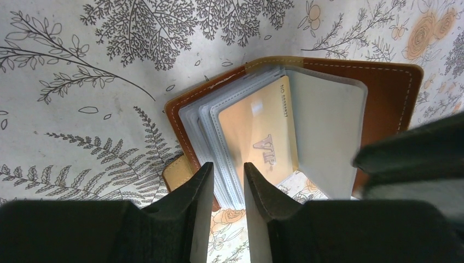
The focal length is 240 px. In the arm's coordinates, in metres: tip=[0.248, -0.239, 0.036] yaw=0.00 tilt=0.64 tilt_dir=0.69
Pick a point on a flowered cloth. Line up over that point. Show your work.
Flowered cloth: pixel (109, 66)
Where the gripper would land: (227, 161)
Error right in the picture ≈ -0.054 m
Error up in the picture ≈ 0.061 m
Picture right, in the arm's axes = (cos(yaw), sin(yaw)) = (cos(0.00), sin(0.00)) = (1.000, 0.000)
Picture up, in the arm's axes = (-sin(yaw), cos(yaw)) = (0.000, 1.000)
Move = error right · picture right + error up · picture up = -0.054 · (1.000, 0.000) + 0.061 · (0.000, 1.000) = (-0.054, 0.061) m
Target = tip + move = (0.248, -0.239) + (-0.054, 0.061) = (0.194, -0.178) m
Length of the move = √((-0.054)² + 0.061²) = 0.081 m
Lined up before moving (within 0.02 m)? 0.081 ≥ 0.02, so no
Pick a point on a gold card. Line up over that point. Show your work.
Gold card: pixel (257, 129)
Where the gripper would land: (227, 161)
Error right in the picture ≈ 0.023 m
Error up in the picture ≈ 0.017 m
Picture right, in the arm's axes = (cos(yaw), sin(yaw)) = (cos(0.00), sin(0.00)) = (1.000, 0.000)
Picture up, in the arm's axes = (-sin(yaw), cos(yaw)) = (0.000, 1.000)
Move = error right · picture right + error up · picture up = 0.023 · (1.000, 0.000) + 0.017 · (0.000, 1.000) = (0.023, 0.017) m
Target = tip + move = (0.248, -0.239) + (0.023, 0.017) = (0.271, -0.222) m
Length of the move = √(0.023² + 0.017²) = 0.029 m
Lined up before moving (within 0.02 m)? 0.029 ≥ 0.02, so no
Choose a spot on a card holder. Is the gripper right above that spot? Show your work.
Card holder: pixel (394, 93)
Where the gripper would land: (227, 161)
Error right in the picture ≈ 0.063 m
Error up in the picture ≈ 0.050 m
Picture right, in the arm's axes = (cos(yaw), sin(yaw)) = (cos(0.00), sin(0.00)) = (1.000, 0.000)
Picture up, in the arm's axes = (-sin(yaw), cos(yaw)) = (0.000, 1.000)
Move = error right · picture right + error up · picture up = 0.063 · (1.000, 0.000) + 0.050 · (0.000, 1.000) = (0.063, 0.050) m
Target = tip + move = (0.248, -0.239) + (0.063, 0.050) = (0.311, -0.189) m
Length of the move = √(0.063² + 0.050²) = 0.080 m
Lined up (within 0.02 m)? 0.080 ≥ 0.02, so no
